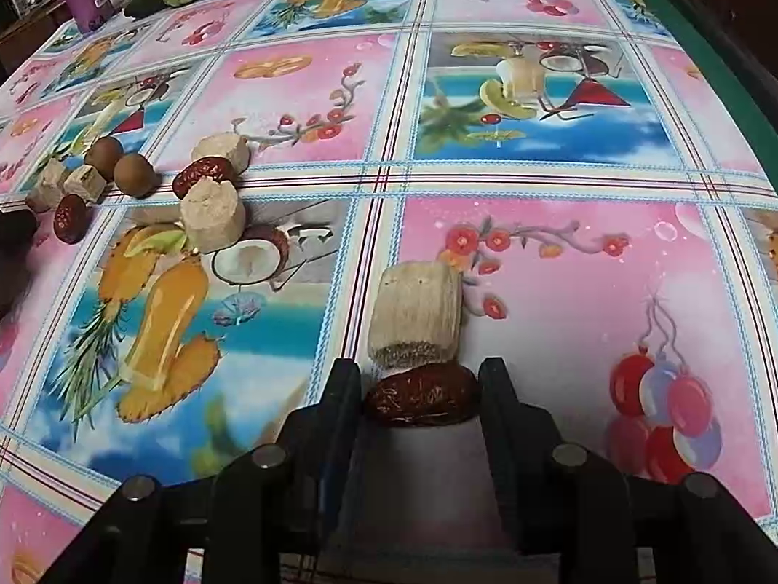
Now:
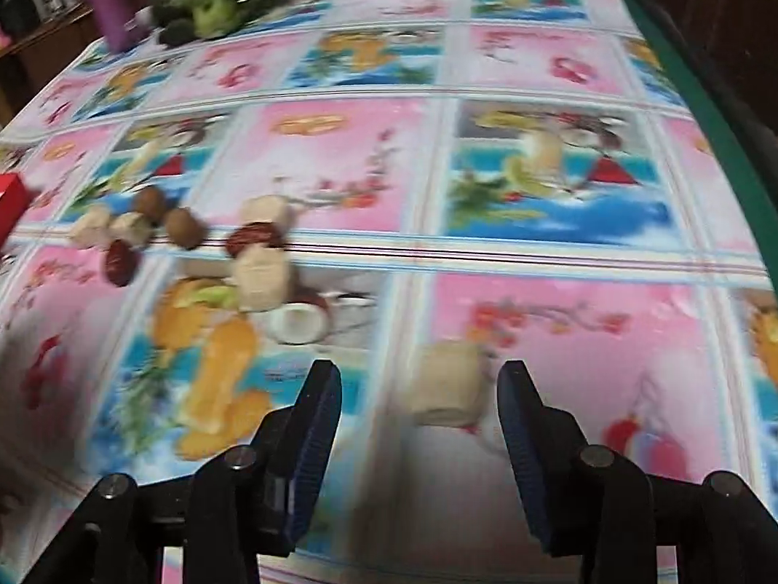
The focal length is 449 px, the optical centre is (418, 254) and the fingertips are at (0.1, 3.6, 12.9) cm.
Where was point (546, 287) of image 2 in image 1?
[530, 207]
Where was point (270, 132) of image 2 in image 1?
[231, 78]
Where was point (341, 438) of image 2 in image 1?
[293, 386]
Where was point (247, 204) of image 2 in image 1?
[200, 143]
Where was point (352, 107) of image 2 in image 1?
[317, 48]
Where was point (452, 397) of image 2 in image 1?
[422, 330]
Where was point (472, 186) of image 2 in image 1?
[445, 111]
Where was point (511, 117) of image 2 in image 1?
[486, 47]
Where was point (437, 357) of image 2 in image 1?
[404, 286]
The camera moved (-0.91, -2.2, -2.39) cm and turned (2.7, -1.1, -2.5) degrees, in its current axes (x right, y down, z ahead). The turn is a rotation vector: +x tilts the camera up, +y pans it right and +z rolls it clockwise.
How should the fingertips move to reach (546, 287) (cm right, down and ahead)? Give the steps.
In image 1: (530, 207)
Lens distortion: small
Corrected for the turn = (530, 207) rotated by (-2.7, 1.1, 2.5) degrees = (540, 233)
Shift in y = 233 - 287 = -54 px
Pixels from centre = 233 - 254 = -21 px
Depth = (focal length × move down - pixels from centre × move ahead) / shift = (449 × (-2.2) - (-21) × (-2.39)) / (-54) = (-987.8 - 50.19) / (-54) = -1037.99 / (-54) = 19.2 cm
Right of the camera ≈ 5.7 cm
Down from the camera ≈ 1.5 cm
Offset = (right, down, depth) - fingertips = (5.7, 1.5, 19.2) - (0.1, 3.6, 12.9) = (5.6, -2.1, 6.3) cm
Is that point where the fingertips would close? no
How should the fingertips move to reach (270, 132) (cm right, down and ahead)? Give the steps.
In image 1: (231, 78)
Lens distortion: too large to triangulate
Depth ≈ 28.5 cm
Right of the camera ≈ -10.0 cm
Down from the camera ≈ -8.3 cm
Offset = (right, down, depth) - fingertips = (-10.0, -8.3, 28.5) - (0.1, 3.6, 12.9) = (-10.1, -11.9, 15.6) cm
Is that point where the fingertips would close? no
